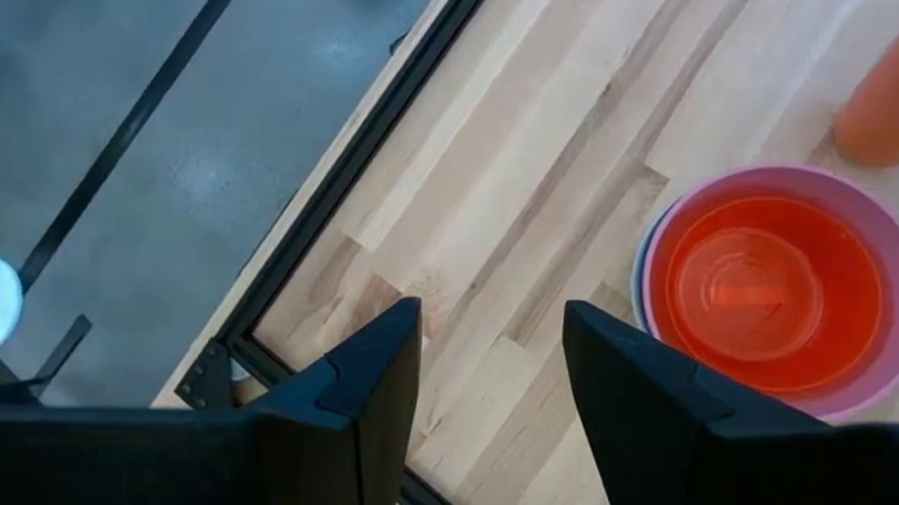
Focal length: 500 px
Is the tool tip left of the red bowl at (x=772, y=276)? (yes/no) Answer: Yes.
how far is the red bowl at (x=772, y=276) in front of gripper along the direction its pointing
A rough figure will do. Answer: 8 in.
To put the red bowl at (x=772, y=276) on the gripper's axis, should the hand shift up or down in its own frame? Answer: Down.
